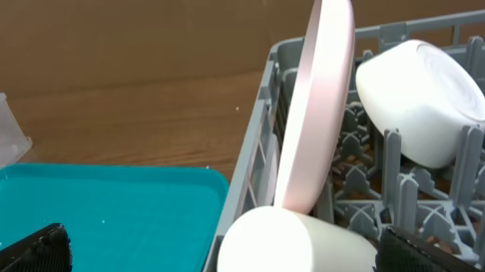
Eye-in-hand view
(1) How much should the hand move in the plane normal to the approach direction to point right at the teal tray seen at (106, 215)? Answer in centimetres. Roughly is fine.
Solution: It's 14 centimetres left and 18 centimetres down in the gripper's frame.
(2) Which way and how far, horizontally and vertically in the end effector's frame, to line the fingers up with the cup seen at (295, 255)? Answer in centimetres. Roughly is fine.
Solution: The alignment correction needed for the cup seen at (295, 255) in the tool frame is 3 centimetres right and 5 centimetres down.
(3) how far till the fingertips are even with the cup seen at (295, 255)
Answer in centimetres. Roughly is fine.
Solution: 4 centimetres.
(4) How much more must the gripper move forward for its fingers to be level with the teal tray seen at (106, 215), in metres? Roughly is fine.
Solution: I'd say 0.23 metres.
